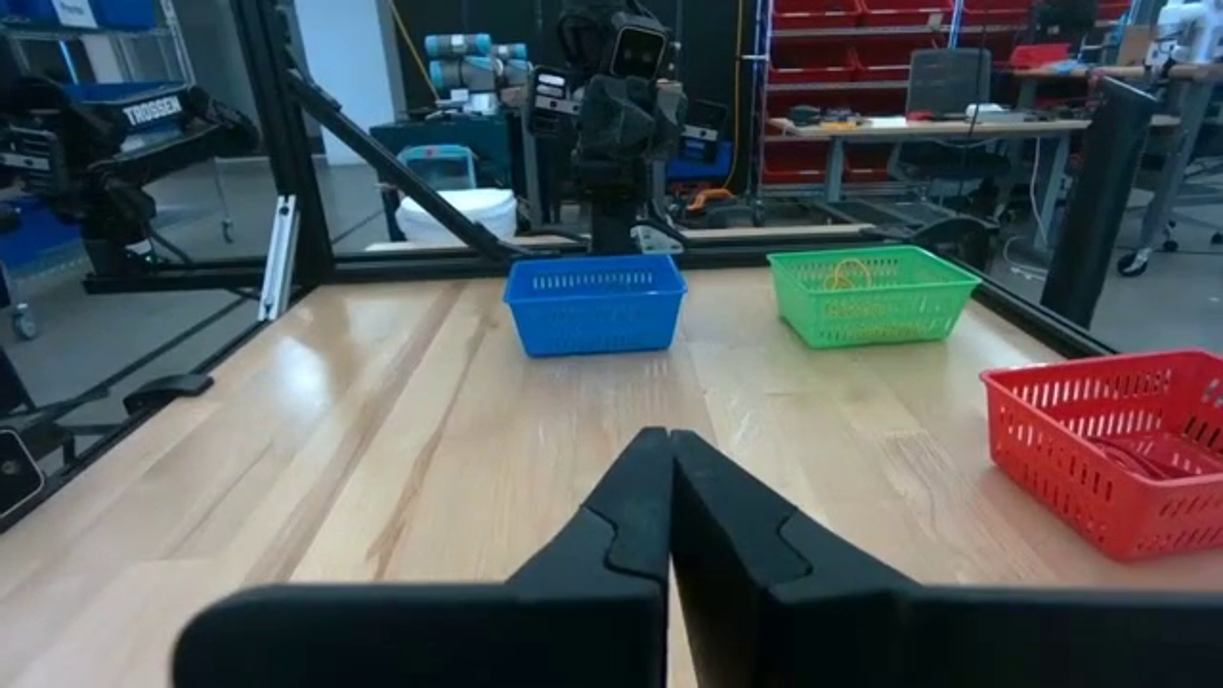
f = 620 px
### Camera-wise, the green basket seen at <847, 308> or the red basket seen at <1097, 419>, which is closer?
the red basket

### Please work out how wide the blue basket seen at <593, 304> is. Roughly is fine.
5 in

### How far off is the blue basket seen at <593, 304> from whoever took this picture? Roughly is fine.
20 in

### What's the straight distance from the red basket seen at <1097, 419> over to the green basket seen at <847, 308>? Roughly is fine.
7 in

